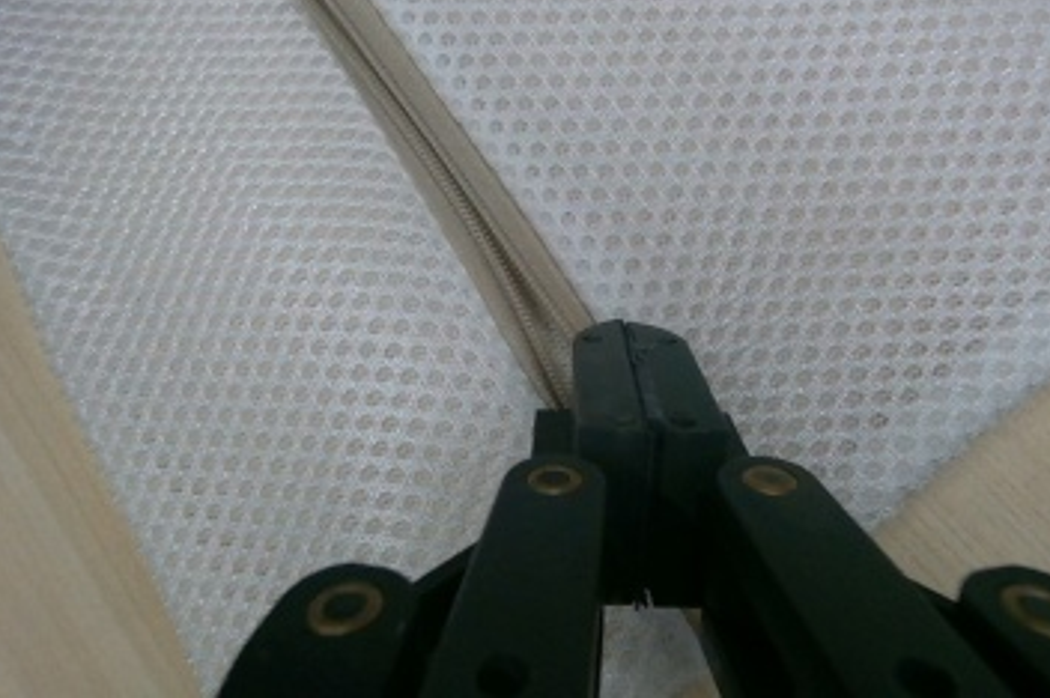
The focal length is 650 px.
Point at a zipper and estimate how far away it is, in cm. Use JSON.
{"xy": [431, 147], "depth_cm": 12.2}
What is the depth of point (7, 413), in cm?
12.4
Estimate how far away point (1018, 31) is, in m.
0.114
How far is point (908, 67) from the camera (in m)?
0.115
